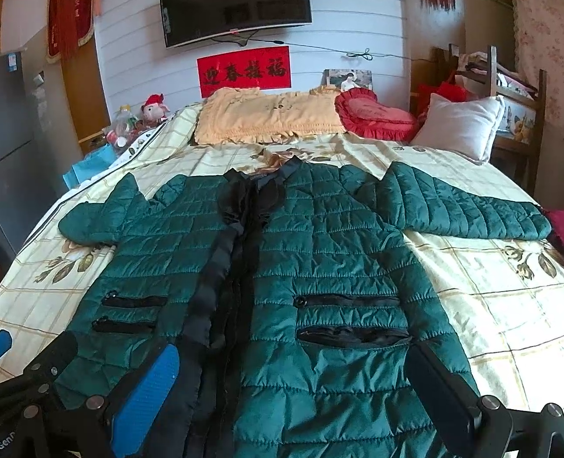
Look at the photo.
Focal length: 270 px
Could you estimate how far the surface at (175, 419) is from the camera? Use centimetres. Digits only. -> 16.5
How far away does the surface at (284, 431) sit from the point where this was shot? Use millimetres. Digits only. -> 158
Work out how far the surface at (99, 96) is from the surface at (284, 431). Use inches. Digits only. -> 75.2
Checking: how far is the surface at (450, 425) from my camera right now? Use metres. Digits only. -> 0.056
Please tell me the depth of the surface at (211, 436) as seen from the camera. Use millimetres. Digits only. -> 157
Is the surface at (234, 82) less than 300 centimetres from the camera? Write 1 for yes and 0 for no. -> 1
